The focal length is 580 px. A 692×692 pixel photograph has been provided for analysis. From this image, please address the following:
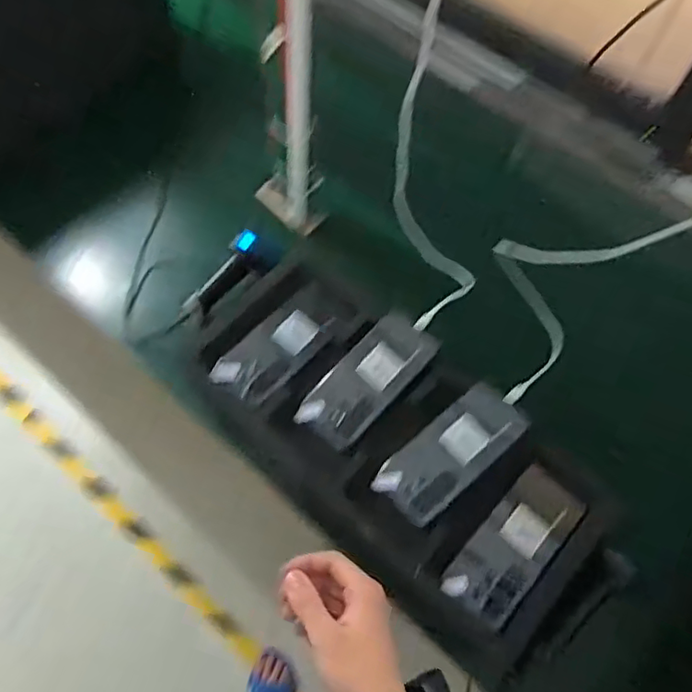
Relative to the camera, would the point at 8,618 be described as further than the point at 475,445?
Yes

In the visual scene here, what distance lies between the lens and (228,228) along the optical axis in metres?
0.920

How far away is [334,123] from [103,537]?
1.177 meters

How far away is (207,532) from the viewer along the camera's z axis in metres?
1.506

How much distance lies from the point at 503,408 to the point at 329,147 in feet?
1.565

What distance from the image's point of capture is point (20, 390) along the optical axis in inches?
60.90

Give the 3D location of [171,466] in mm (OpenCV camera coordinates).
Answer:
(-466, 321, 1542)

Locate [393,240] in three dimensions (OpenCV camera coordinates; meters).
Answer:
(0.071, -0.157, 0.859)

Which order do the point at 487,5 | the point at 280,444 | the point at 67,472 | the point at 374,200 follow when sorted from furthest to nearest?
1. the point at 67,472
2. the point at 374,200
3. the point at 280,444
4. the point at 487,5

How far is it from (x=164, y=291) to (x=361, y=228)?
31.7 cm

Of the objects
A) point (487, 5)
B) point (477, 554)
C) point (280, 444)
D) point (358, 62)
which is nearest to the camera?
point (487, 5)

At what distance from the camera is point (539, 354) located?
701 millimetres

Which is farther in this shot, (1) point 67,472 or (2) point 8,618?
(1) point 67,472

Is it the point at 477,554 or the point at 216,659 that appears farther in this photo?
the point at 216,659

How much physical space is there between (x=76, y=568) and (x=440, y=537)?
1.171 metres

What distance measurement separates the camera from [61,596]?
1.392m

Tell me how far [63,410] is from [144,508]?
343 millimetres

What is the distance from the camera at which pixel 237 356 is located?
68.9 cm

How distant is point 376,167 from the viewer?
0.846 meters

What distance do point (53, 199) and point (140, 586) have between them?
0.934 m

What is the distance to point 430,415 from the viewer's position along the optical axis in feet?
2.177

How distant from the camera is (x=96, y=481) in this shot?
148.8cm

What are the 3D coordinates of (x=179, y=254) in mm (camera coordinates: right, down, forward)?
(-257, -142, 892)
